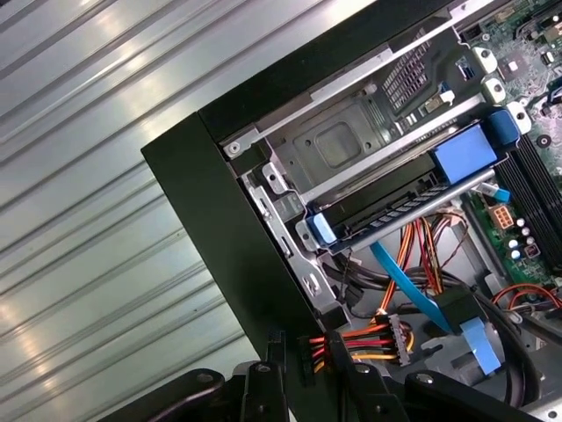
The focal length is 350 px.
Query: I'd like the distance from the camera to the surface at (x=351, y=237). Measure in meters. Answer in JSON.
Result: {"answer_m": 0.197}
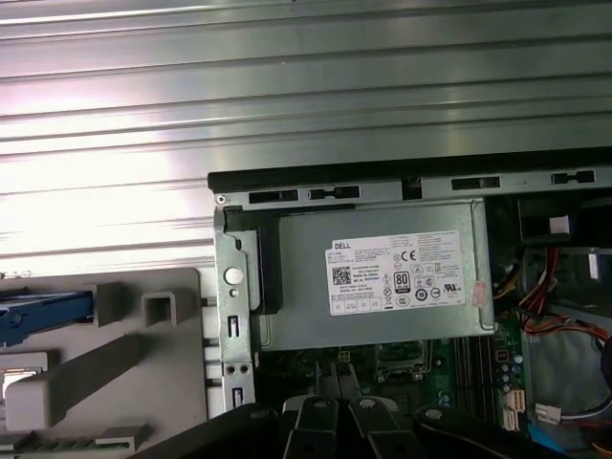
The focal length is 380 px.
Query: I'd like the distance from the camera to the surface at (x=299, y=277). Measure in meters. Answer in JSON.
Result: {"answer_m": 0.215}
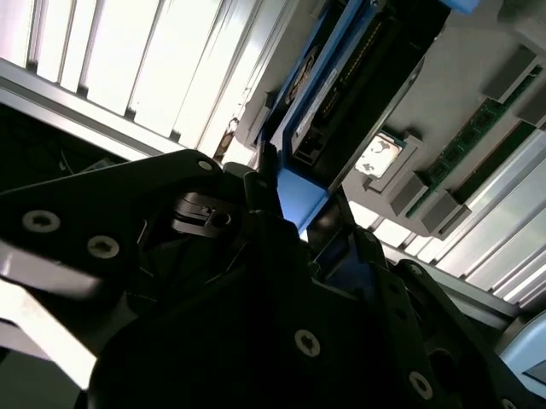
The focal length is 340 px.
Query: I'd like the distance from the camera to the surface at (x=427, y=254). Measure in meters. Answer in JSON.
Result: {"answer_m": 0.336}
